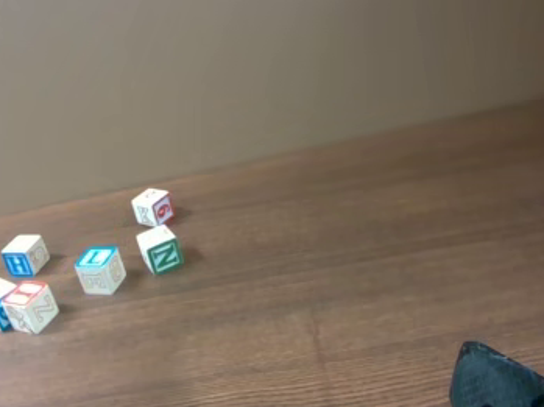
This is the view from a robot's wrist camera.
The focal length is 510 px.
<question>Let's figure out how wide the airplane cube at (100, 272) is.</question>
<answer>0.040 metres.</answer>
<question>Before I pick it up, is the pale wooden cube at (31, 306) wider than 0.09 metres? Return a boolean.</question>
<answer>False</answer>
